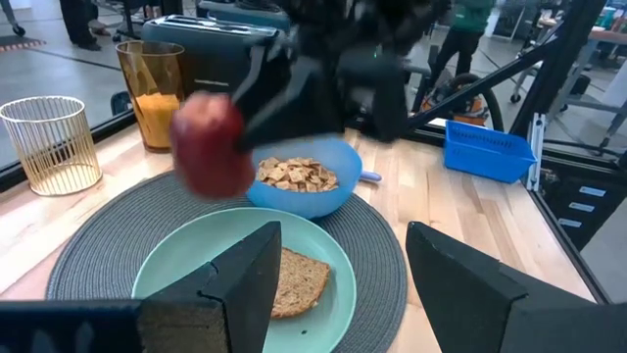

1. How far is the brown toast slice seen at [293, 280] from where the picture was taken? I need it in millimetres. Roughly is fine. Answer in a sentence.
Along the camera's viewing axis, the brown toast slice seen at [293, 280] is 307mm out.
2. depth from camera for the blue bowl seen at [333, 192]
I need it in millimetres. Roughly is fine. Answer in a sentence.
The depth of the blue bowl seen at [333, 192] is 374mm.
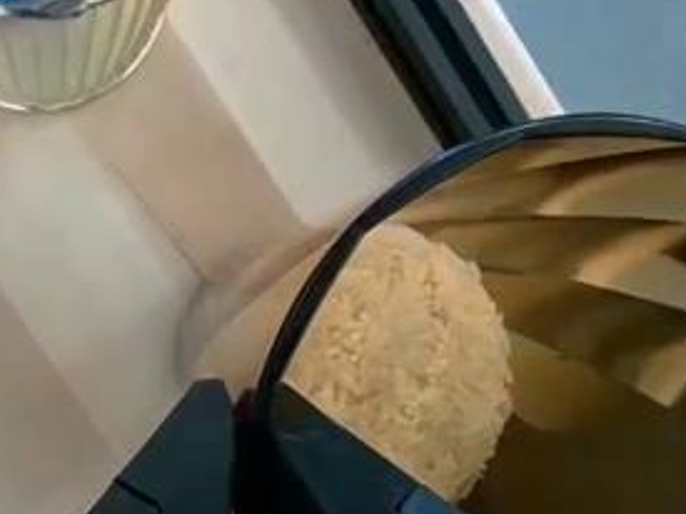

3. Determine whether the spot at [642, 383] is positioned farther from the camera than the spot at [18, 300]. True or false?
false
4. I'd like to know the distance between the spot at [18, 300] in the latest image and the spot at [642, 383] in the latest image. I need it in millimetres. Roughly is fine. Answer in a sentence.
The spot at [642, 383] in the latest image lies at a distance from the spot at [18, 300] in the latest image of about 169mm.
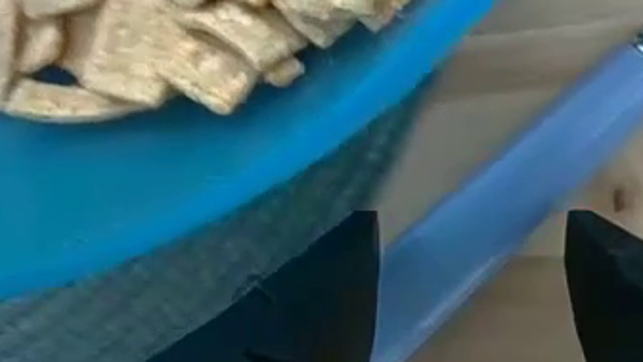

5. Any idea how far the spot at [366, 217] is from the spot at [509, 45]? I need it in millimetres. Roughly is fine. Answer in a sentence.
Measured in 3D, the distance from the spot at [366, 217] to the spot at [509, 45] is 49mm.
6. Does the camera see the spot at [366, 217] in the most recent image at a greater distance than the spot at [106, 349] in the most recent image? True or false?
false
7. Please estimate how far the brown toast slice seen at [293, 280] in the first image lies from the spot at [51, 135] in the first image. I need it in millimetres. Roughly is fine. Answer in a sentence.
From the brown toast slice seen at [293, 280] in the first image to the spot at [51, 135] in the first image it is 335mm.
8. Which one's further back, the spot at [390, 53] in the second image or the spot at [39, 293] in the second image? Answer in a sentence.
Of the spot at [390, 53] in the second image and the spot at [39, 293] in the second image, the one with the larger depth is the spot at [390, 53] in the second image.
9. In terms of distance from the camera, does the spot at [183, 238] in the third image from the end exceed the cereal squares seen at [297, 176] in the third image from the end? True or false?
false
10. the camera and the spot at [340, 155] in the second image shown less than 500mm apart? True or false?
true
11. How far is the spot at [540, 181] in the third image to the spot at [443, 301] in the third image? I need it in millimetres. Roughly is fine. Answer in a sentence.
The segment joining the spot at [540, 181] in the third image and the spot at [443, 301] in the third image has a length of 29mm.
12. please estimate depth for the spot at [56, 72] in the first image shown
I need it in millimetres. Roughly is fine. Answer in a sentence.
The camera is separated from the spot at [56, 72] in the first image shown by 3176mm.
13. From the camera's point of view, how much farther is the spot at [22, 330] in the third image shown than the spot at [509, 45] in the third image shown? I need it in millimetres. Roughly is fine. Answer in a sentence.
With the spot at [509, 45] in the third image shown set to zero depth, the spot at [22, 330] in the third image shown sits at 35mm.
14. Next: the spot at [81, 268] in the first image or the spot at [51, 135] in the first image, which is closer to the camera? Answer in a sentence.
Out of the spot at [81, 268] in the first image and the spot at [51, 135] in the first image, closest to the camera is the spot at [81, 268] in the first image.
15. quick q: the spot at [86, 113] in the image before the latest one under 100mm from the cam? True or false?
false
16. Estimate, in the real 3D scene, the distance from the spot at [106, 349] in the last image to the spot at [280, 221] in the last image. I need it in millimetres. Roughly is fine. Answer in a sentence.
The straight-line distance between the spot at [106, 349] in the last image and the spot at [280, 221] in the last image is 50mm.
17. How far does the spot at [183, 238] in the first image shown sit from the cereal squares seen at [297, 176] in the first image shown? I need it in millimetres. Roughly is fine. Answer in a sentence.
The spot at [183, 238] in the first image shown lies at a distance from the cereal squares seen at [297, 176] in the first image shown of about 175mm.
